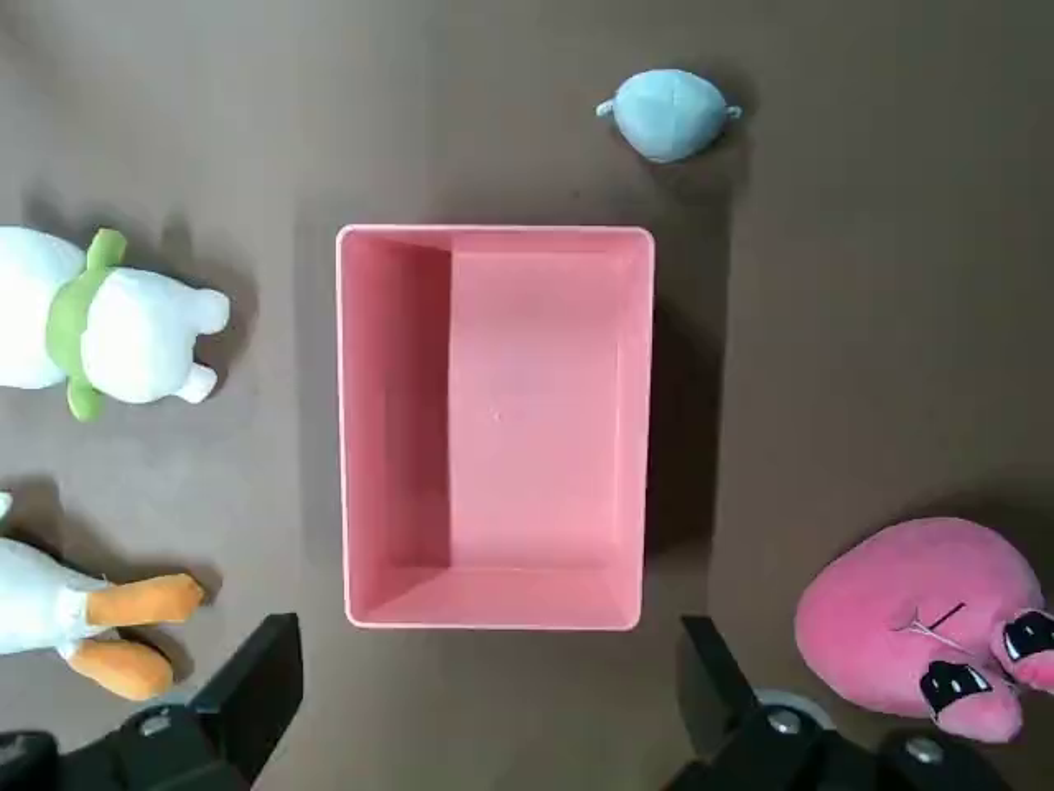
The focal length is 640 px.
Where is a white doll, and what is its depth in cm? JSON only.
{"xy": [93, 322], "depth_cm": 50.0}
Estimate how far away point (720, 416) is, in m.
0.592
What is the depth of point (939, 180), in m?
0.562
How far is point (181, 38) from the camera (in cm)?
56.0
